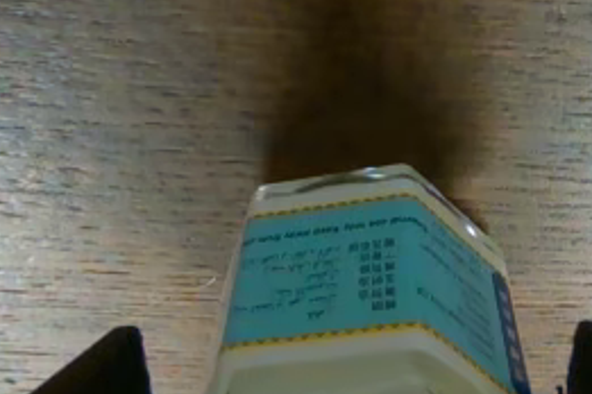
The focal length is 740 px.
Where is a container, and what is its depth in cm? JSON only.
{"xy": [370, 381], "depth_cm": 7.5}
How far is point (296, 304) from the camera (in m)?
0.085
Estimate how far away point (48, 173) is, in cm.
11.0
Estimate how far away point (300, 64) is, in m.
0.099
